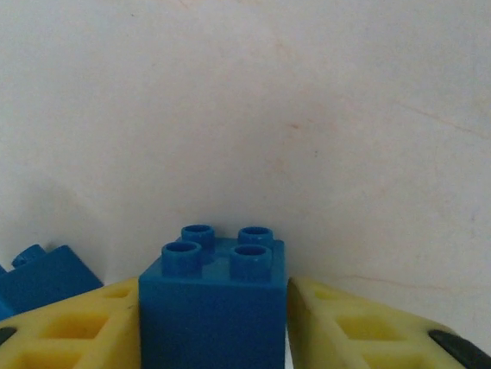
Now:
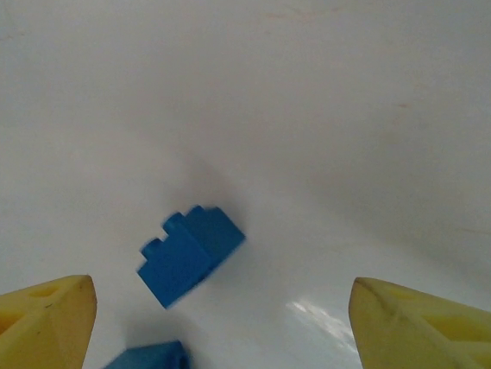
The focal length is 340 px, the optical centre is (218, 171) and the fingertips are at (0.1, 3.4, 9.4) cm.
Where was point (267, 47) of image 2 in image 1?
[133, 34]
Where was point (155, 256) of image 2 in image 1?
out of view
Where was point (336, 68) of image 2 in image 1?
[218, 71]
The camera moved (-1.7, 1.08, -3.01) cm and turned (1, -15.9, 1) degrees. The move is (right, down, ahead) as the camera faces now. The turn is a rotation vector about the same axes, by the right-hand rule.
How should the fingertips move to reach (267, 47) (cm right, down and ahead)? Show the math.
In image 1: (133, 34)
Lens distortion: small
Corrected for the turn = (133, 34) rotated by (-1, 15.9, -1) degrees = (227, 46)
Disparity in x = 227 - 267 = -40 px
Pixels from centre = 227 - 218 = 9 px
Depth = (focal length * move right - pixels from centre * move ahead) / disparity = (340 * (-1.7) - 9 * (-3.01)) / (-40) = (-578 - (-27.09)) / (-40) = -550.91 / (-40) = 13.8 cm
Right of the camera = (x - centre x) * depth / focal length = (267 - 218) * 13.8 / 340 = 2.0 cm
Down from the camera = (y - centre y) * depth / focal length = (47 - 171) * 13.8 / 340 = -5.0 cm
Offset = (right, down, depth) - fingertips = (2.0, -5.0, 13.8) - (0.1, 3.4, 9.4) = (1.9, -8.4, 4.4) cm
Between the fingers? no
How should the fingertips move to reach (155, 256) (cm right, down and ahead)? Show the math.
In image 1: out of view, so can't triangulate
Depth by eye ≈ 12.9 cm
Right of the camera = (x - centre x) * depth / focal length = (155 - 218) * 12.9 / 340 = -2.4 cm
Down from the camera = (y - centre y) * depth / focal length = (256 - 171) * 12.9 / 340 = 3.2 cm
Offset = (right, down, depth) - fingertips = (-2.4, 3.2, 12.9) - (0.1, 3.4, 9.4) = (-2.5, -0.2, 3.5) cm
Between the fingers? no
